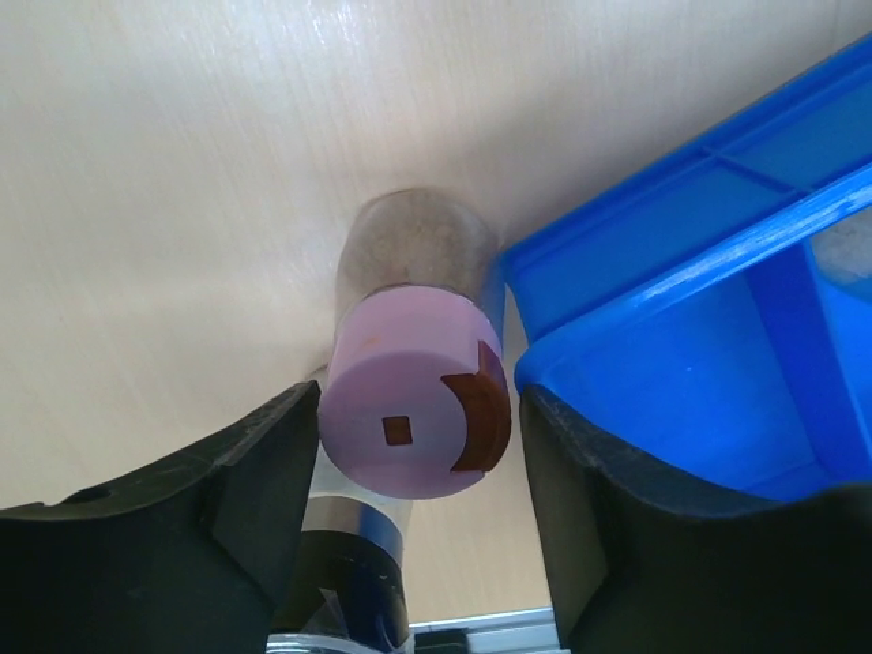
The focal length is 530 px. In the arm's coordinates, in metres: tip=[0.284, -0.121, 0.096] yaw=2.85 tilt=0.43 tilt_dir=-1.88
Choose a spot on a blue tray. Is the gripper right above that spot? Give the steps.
Blue tray: pixel (683, 316)
Spot straight below the gripper: (418, 392)
Error right in the picture ≈ 0.111 m
Error up in the picture ≈ -0.015 m (measured in the arm's xy plane; from this camera angle, the point appears above the landing spot)
Picture right, in the arm's axes = (cos(yaw), sin(yaw)) = (cos(2.85), sin(2.85)) = (-0.958, 0.287)
Picture up, in the arm's axes = (-sin(yaw), cos(yaw)) = (-0.287, -0.958)
Move = error right × picture right + error up × picture up = 0.111 × (-0.958, 0.287) + (-0.015) × (-0.287, -0.958) = (-0.102, 0.046) m
Goal = tip + move = (0.284, -0.121) + (-0.102, 0.046) = (0.182, -0.075) m
Length of the move = √((-0.102)² + 0.046²) = 0.112 m
Lined up (within 0.02 m)? 0.112 ≥ 0.02, so no
